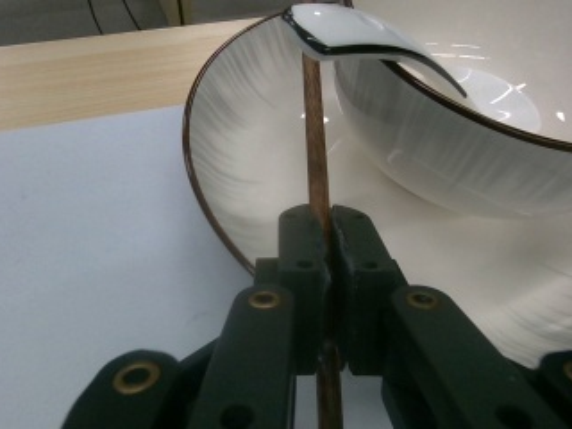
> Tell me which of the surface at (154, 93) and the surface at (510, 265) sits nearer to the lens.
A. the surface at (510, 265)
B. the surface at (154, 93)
A. the surface at (510, 265)
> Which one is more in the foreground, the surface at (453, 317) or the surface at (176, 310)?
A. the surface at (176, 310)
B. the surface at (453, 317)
B. the surface at (453, 317)
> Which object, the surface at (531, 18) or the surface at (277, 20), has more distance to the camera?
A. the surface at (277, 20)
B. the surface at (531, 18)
A. the surface at (277, 20)
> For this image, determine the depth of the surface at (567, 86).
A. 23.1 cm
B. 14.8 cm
B. 14.8 cm
